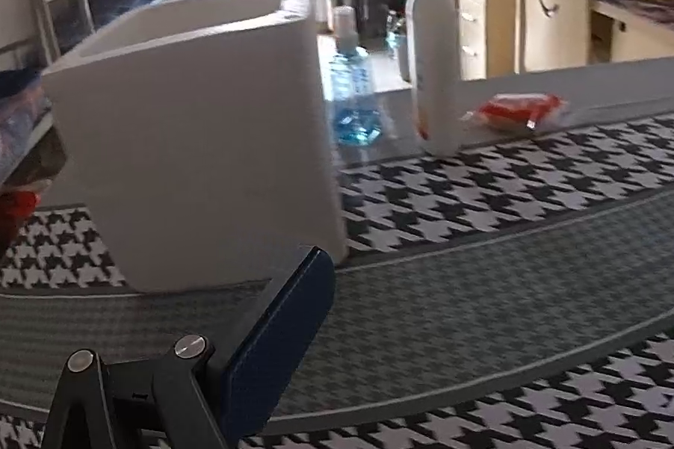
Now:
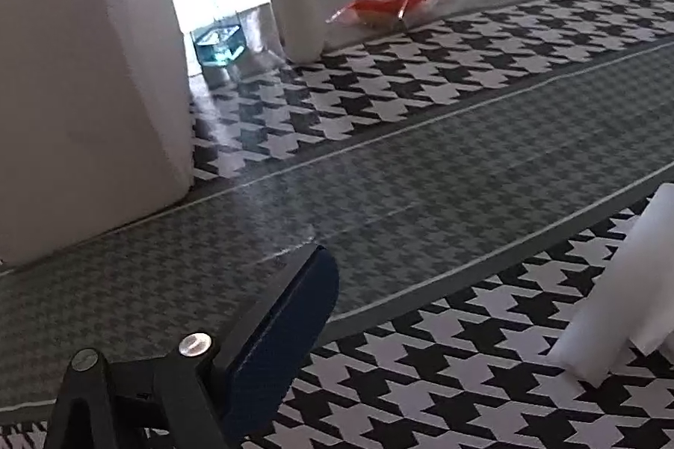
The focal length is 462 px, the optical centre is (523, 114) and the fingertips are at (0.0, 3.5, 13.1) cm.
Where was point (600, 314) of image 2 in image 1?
out of view
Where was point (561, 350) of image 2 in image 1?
out of view
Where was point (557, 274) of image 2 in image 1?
[673, 349]
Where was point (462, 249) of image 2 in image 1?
[600, 327]
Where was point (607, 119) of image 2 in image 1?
out of view
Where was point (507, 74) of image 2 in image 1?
[625, 187]
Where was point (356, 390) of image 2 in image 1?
[517, 429]
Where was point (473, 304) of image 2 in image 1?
[609, 369]
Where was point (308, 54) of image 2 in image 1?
[447, 149]
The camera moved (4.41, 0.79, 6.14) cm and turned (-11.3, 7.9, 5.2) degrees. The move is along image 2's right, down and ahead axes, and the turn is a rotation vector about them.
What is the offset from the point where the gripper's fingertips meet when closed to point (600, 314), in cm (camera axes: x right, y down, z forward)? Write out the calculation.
Match in image 1: out of view, so can't triangulate
Depth by eye ≈ 15.9 cm
Right of the camera ≈ 2.9 cm
Down from the camera ≈ 7.4 cm
From the fingertips = (right, down, depth) - fingertips = (2.9, 7.4, 15.9) - (0.0, 3.5, 13.1) = (2.9, 3.9, 2.8) cm
Between the fingers? no
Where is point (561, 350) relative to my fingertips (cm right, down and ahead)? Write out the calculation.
Match in image 1: out of view, so can't triangulate
Depth by eye ≈ 15.1 cm
Right of the camera ≈ 1.4 cm
Down from the camera ≈ 8.5 cm
From the fingertips = (right, down, depth) - fingertips = (1.4, 8.5, 15.1) - (0.0, 3.5, 13.1) = (1.4, 5.0, 2.0) cm
Between the fingers? no
